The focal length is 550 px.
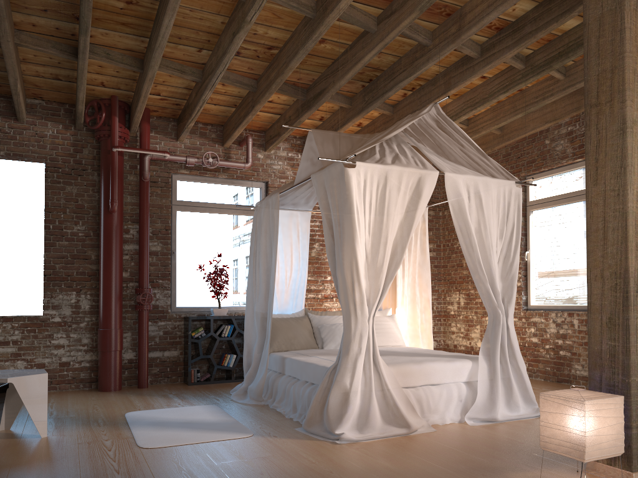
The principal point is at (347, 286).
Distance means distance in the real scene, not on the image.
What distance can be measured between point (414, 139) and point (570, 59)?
1.65 m

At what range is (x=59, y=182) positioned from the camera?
6.42m

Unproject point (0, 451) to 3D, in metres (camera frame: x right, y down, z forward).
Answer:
(-2.38, 1.14, 3.80)

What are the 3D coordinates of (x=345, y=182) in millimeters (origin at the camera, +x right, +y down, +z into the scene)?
(-10, -793, 4167)

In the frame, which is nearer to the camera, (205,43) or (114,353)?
(205,43)

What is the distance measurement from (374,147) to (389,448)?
2.58 m

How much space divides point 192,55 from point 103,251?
8.06ft

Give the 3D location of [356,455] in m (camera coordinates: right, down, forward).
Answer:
(0.07, 1.12, 3.63)

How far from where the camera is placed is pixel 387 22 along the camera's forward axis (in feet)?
15.4

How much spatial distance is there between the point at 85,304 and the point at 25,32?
296cm

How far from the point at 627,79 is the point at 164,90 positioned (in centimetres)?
490

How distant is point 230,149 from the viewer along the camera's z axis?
736 cm

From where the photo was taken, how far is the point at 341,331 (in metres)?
6.09

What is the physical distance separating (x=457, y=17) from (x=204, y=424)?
13.4 ft

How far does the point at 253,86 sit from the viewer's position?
5985 mm

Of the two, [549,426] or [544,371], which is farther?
[544,371]

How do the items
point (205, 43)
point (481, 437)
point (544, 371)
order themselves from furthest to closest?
point (544, 371) > point (205, 43) > point (481, 437)

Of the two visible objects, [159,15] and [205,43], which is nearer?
[159,15]

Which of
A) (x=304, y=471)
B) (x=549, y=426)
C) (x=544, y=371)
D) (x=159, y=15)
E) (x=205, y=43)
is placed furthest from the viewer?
(x=544, y=371)

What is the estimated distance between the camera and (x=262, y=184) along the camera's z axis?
7622mm

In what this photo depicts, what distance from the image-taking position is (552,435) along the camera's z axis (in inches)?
120

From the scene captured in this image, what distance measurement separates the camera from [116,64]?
17.5 ft

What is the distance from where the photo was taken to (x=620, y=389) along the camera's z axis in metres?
3.08
